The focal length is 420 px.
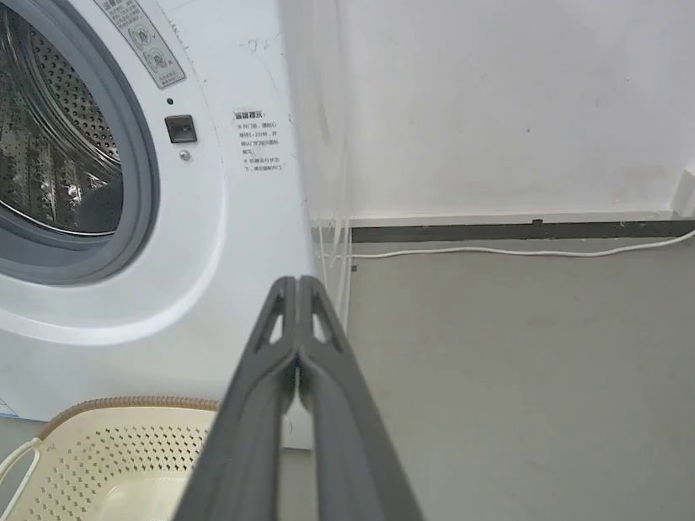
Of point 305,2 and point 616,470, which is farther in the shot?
point 616,470

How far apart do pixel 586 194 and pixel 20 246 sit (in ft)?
3.261

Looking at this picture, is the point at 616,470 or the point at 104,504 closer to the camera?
the point at 104,504

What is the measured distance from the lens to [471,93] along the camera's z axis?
2.582ft

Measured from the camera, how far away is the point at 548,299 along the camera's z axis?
82.0 centimetres

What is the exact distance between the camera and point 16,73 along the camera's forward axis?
1.733ft

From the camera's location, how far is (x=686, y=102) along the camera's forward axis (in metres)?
0.793

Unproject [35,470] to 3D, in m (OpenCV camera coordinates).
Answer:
(-0.375, 0.257, 0.437)

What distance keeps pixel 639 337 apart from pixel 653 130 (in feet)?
1.252

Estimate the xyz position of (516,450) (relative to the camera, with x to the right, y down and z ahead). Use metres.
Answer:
(0.230, 0.262, 0.595)

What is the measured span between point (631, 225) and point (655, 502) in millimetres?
566

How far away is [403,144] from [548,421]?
21.39 inches

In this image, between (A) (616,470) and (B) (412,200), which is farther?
(B) (412,200)

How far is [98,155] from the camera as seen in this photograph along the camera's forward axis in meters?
0.630

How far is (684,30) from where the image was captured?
2.383 feet

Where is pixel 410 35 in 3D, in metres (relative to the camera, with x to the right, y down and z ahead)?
(0.107, -0.391, 0.732)

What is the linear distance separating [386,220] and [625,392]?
1.697 feet

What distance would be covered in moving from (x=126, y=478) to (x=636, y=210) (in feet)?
3.461

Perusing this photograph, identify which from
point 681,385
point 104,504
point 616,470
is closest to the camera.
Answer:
point 104,504

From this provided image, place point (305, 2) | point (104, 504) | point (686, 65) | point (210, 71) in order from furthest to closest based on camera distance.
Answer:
1. point (686, 65)
2. point (104, 504)
3. point (305, 2)
4. point (210, 71)

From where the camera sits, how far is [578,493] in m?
0.551

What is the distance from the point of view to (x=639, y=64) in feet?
2.486

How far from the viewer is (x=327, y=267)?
18.03 inches
